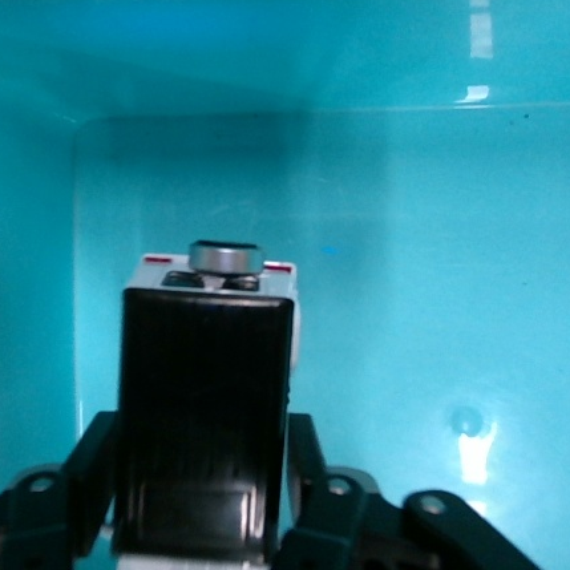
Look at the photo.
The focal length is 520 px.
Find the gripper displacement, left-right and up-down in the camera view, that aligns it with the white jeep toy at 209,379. right by 0.003 metres / up by 0.034 metres
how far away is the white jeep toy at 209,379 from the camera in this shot 0.122 metres
